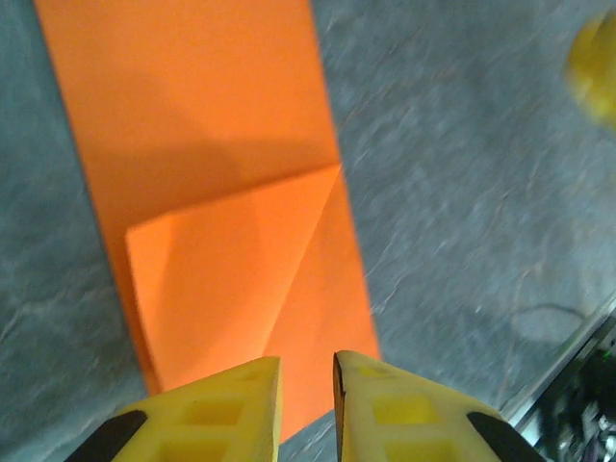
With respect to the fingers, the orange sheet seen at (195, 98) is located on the left.
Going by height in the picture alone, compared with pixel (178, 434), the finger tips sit higher.
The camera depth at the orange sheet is 12.7cm.
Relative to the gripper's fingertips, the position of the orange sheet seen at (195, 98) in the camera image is higher.
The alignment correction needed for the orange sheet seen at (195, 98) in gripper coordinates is 3.8cm left and 5.7cm up.
